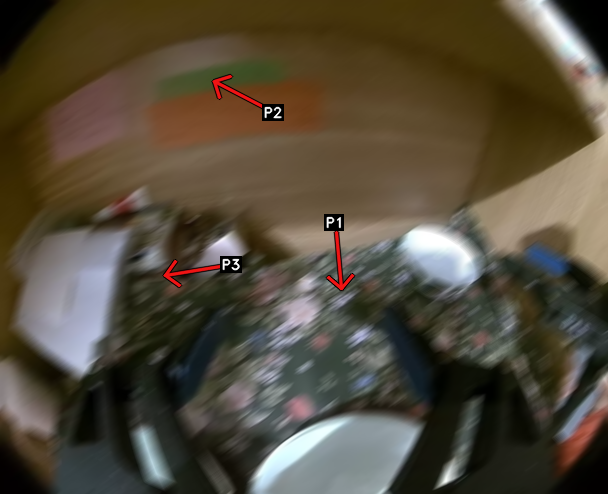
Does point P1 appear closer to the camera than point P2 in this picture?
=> no
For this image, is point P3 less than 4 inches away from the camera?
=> no
